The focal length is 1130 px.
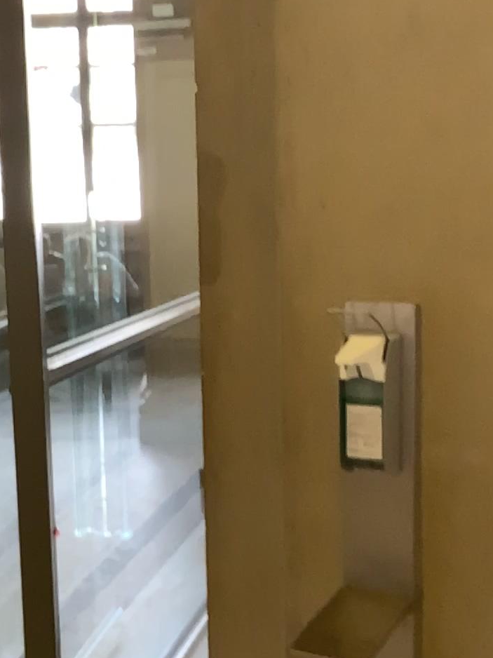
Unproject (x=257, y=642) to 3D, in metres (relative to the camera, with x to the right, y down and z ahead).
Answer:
(0.02, 0.71, 2.54)

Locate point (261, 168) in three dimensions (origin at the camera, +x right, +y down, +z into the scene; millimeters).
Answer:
(31, -337, 2399)

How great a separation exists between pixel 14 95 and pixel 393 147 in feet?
2.77

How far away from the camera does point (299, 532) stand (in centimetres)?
233

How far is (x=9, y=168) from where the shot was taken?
2.46m

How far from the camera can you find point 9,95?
7.86ft

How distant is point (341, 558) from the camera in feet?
6.71

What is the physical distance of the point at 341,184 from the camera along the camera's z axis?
217 centimetres

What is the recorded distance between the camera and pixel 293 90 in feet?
7.17

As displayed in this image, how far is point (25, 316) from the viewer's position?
2.50 meters

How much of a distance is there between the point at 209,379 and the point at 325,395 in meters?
0.45

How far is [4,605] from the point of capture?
409 centimetres

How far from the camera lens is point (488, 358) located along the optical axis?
2.07 metres

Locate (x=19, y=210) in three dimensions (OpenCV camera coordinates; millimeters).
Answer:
(-502, -261, 2481)
